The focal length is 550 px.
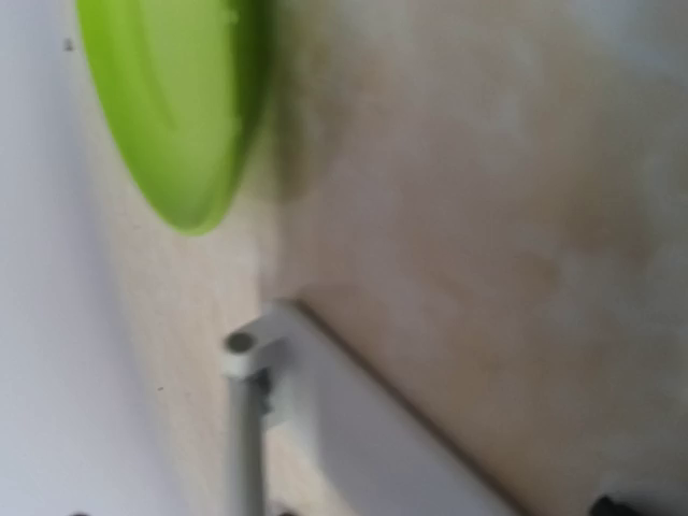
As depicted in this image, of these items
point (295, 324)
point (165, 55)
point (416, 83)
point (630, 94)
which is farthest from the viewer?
point (165, 55)

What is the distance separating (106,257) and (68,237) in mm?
46

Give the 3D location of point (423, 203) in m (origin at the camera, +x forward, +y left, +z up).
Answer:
(0.111, -0.017, 0.011)

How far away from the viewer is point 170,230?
267mm

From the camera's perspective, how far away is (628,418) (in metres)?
0.086

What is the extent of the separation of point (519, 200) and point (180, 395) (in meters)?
0.375

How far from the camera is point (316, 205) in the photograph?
0.145 m

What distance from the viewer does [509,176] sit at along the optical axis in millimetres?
91

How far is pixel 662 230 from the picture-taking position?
7.1cm

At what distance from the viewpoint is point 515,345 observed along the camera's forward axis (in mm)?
103

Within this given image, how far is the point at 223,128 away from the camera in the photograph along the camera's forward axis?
0.162 meters

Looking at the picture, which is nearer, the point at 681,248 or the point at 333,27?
the point at 681,248

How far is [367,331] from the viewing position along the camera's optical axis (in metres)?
0.146

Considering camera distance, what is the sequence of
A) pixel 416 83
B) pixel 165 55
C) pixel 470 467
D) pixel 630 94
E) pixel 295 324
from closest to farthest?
1. pixel 630 94
2. pixel 416 83
3. pixel 470 467
4. pixel 295 324
5. pixel 165 55

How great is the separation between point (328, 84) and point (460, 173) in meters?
0.042

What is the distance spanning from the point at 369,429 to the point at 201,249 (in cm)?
12.4

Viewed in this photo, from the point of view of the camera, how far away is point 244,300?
0.704 ft

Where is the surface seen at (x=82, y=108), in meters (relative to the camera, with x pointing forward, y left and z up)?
(0.354, 0.179, 0.105)

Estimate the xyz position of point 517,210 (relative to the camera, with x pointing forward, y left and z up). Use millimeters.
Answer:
(92, -31, 8)

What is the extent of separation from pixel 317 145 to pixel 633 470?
10.0cm

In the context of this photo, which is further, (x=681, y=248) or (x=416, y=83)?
(x=416, y=83)

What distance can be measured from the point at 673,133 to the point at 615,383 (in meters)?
0.043
